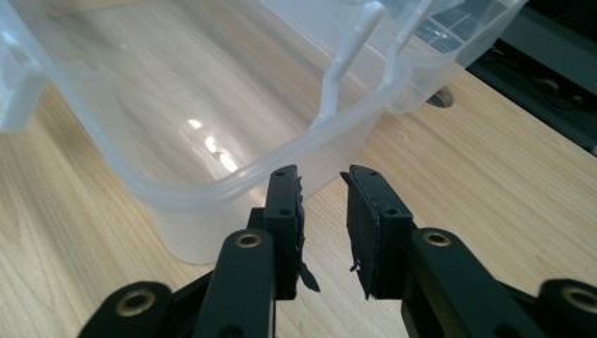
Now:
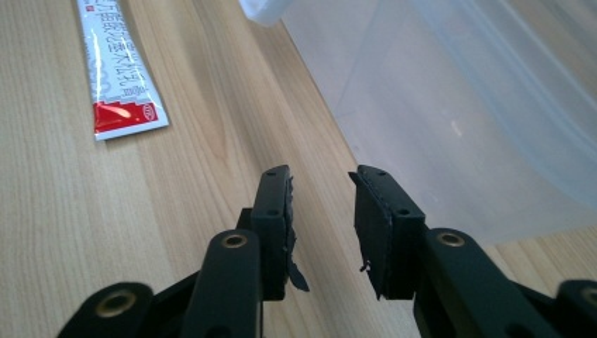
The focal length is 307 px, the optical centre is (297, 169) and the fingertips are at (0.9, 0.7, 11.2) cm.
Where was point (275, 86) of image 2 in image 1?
[68, 168]
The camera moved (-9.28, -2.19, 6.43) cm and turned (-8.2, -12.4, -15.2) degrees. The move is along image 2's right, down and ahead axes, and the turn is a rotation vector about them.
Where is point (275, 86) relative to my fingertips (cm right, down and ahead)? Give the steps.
Match in image 1: (68, 168)
Lens distortion: small
With the camera's turn undone = (68, 168) rotated by (8.2, 12.4, 15.2) degrees = (167, 81)
Disparity in x = 167 - 275 = -108 px
Pixels from centre = 167 - 297 = -130 px
Depth = (focal length * move right - pixels from centre * move ahead) / disparity = (307 * (-9.28) - (-130) * 6.43) / (-108) = (-2848.96 - (-835.9)) / (-108) = -2013.06 / (-108) = 18.6 cm
Right of the camera = (x - centre x) * depth / focal length = (275 - 297) * 18.6 / 307 = -1.3 cm
Down from the camera = (y - centre y) * depth / focal length = (86 - 169) * 18.6 / 307 = -5.0 cm
Offset = (right, down, depth) - fingertips = (-1.3, -5.0, 18.6) - (0.9, 0.7, 11.2) = (-2.2, -5.7, 7.4) cm
Between the fingers? no
